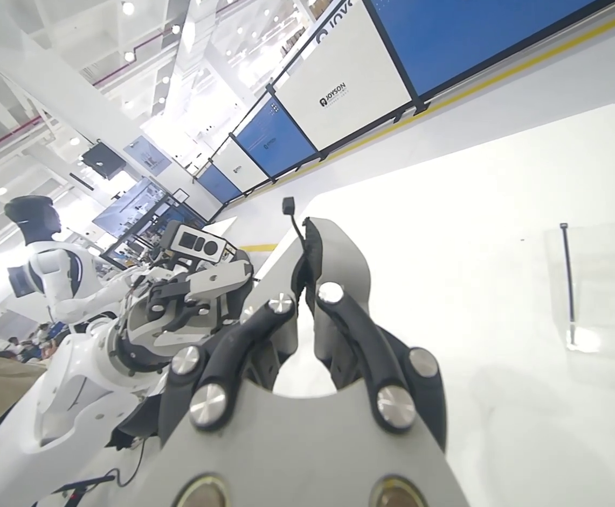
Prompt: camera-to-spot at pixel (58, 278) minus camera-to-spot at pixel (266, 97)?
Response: Something like -1.56 m.

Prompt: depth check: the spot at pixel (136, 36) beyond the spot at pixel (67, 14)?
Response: yes

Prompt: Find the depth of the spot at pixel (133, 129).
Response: 4.56 m or so.

